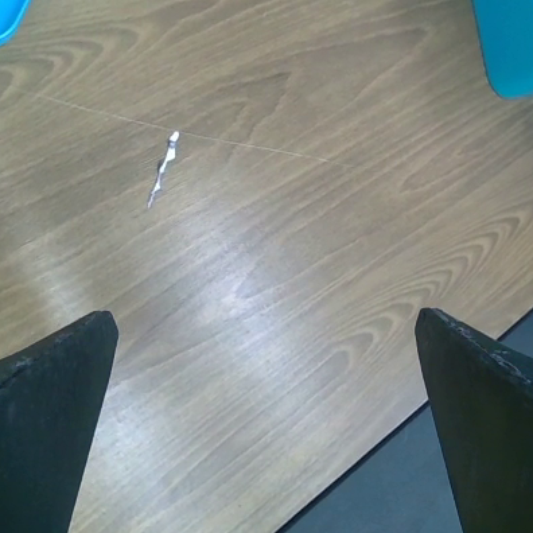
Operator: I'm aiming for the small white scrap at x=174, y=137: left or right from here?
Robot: Left
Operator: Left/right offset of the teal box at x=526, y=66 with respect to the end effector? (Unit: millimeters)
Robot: 199 millimeters right
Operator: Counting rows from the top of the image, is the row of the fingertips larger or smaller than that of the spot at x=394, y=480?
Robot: Smaller
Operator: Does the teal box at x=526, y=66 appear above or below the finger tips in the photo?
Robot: Above
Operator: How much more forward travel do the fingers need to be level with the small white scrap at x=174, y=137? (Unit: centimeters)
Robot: 16.8 centimeters
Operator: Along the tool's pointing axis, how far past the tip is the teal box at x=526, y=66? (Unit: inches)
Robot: 11.2 inches
